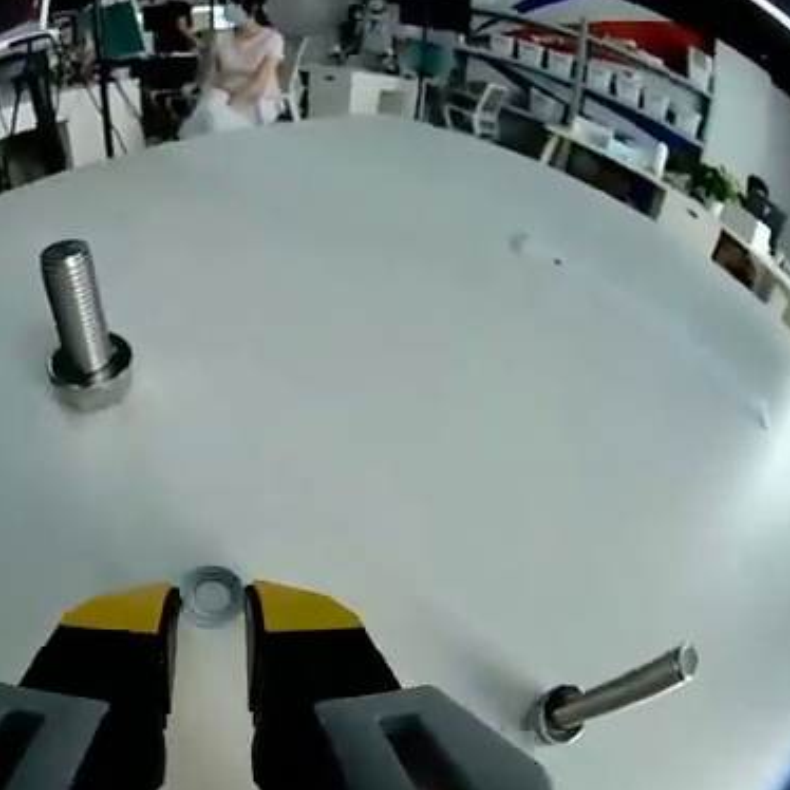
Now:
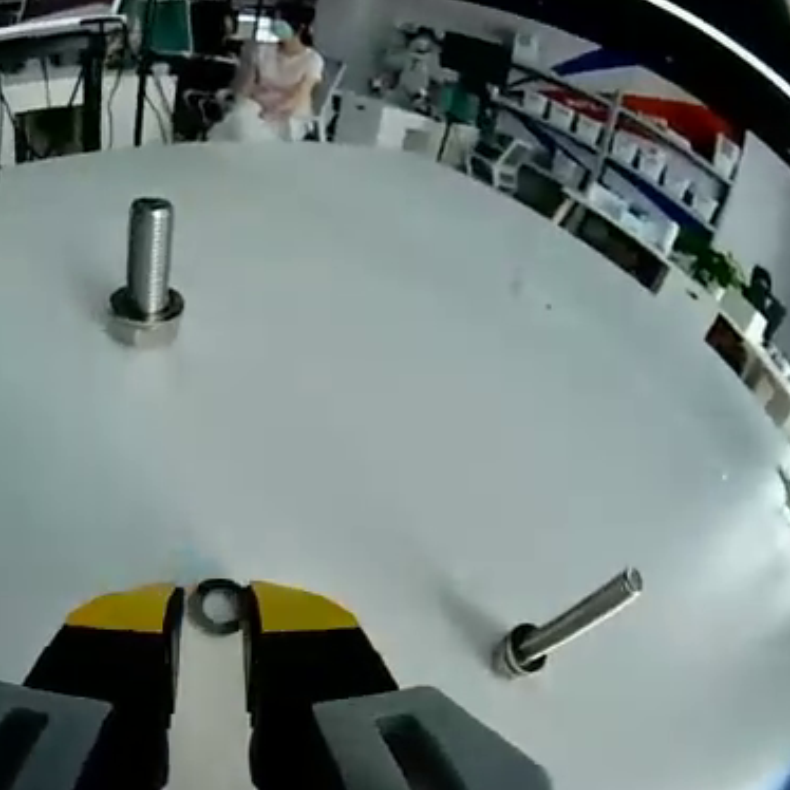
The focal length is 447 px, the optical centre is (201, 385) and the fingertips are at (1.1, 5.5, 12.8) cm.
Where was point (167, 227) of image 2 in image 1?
[89, 273]
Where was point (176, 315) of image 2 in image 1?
[126, 365]
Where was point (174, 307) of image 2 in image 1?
[121, 355]
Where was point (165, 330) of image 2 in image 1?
[116, 386]
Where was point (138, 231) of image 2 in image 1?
[56, 283]
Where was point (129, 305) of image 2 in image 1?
[68, 368]
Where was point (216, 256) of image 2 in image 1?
[179, 272]
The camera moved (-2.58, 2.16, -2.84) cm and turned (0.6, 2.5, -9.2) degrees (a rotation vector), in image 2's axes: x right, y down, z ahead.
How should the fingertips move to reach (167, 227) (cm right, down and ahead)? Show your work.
Same point in image 1: (89, 273)
Lens distortion: small
Corrected for the turn = (89, 273) rotated by (-0.6, -2.5, 9.2) degrees = (88, 259)
Shift in x = 88 - 167 = -79 px
Pixels from centre = 88 - 201 = -113 px
Depth = (focal length × move right - pixels from centre × move ahead) / shift = (447 × (-2.58) - (-113) × (-2.84)) / (-79) = (-1153.26 - 320.92) / (-79) = -1474.18 / (-79) = 18.7 cm
Right of the camera ≈ -1.5 cm
Down from the camera ≈ -6.9 cm
From the fingertips = (right, down, depth) - fingertips = (-1.5, -6.9, 18.7) - (1.1, 5.5, 12.8) = (-2.6, -12.4, 5.9) cm
Between the fingers? no
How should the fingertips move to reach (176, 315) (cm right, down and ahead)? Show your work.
Same point in image 1: (126, 365)
Lens distortion: small
Corrected for the turn = (126, 365) rotated by (-0.6, -2.5, 9.2) degrees = (110, 356)
Shift in x = 110 - 176 = -66 px
Pixels from centre = 110 - 201 = -91 px
Depth = (focal length × move right - pixels from centre × move ahead) / shift = (447 × (-2.58) - (-91) × (-2.84)) / (-66) = (-1153.26 - 258.44) / (-66) = -1411.7 / (-66) = 21.4 cm
Right of the camera = (x - centre x) × depth / focal length = (176 - 201) × 21.4 / 447 = -1.2 cm
Down from the camera = (y - centre y) × depth / focal length = (315 - 385) × 21.4 / 447 = -3.4 cm
From the fingertips = (right, down, depth) - fingertips = (-1.2, -3.4, 21.4) - (1.1, 5.5, 12.8) = (-2.3, -8.9, 8.6) cm
Between the fingers? no
